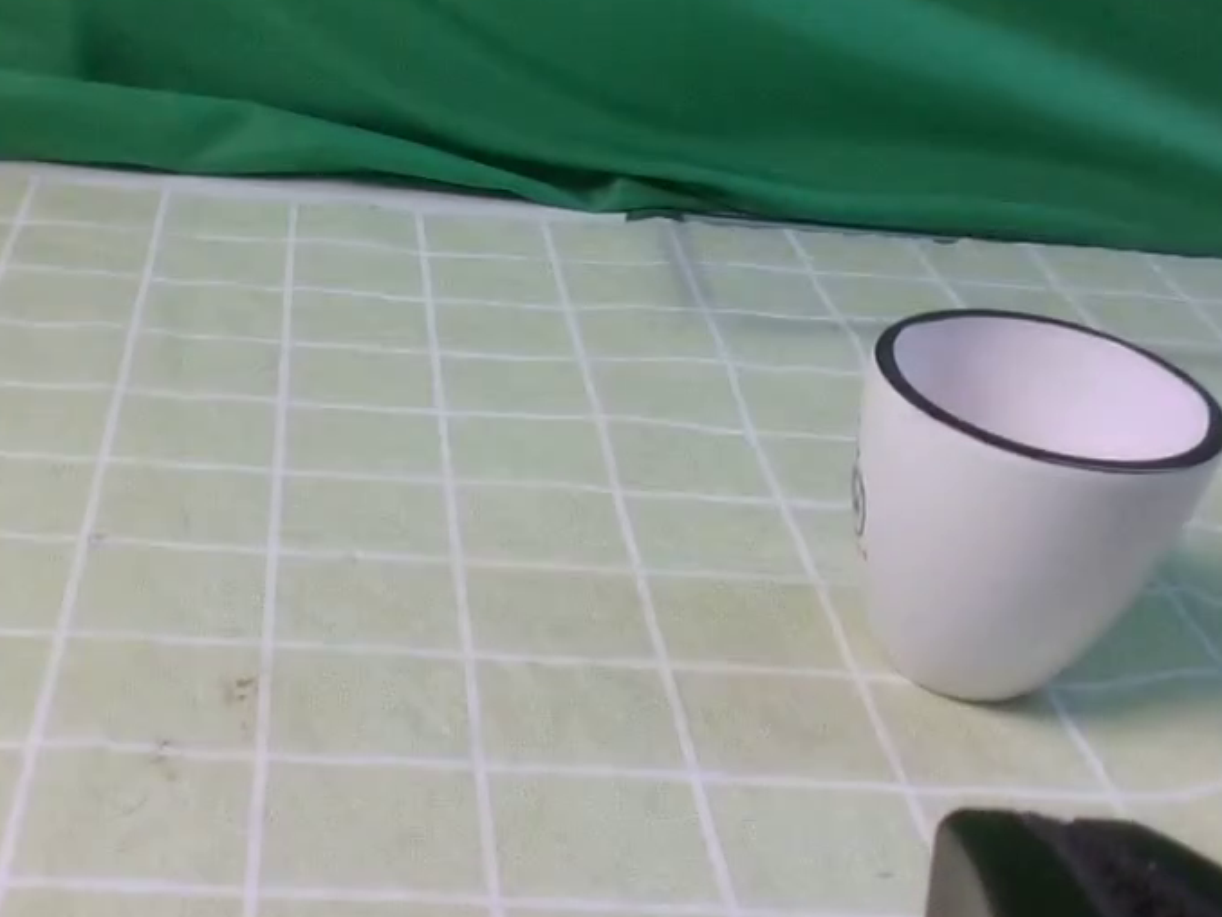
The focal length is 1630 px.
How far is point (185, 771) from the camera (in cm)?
33.7
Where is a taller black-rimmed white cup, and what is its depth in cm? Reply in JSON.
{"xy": [1027, 547], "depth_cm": 34.6}
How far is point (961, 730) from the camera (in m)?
0.38
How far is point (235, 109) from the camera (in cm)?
60.9
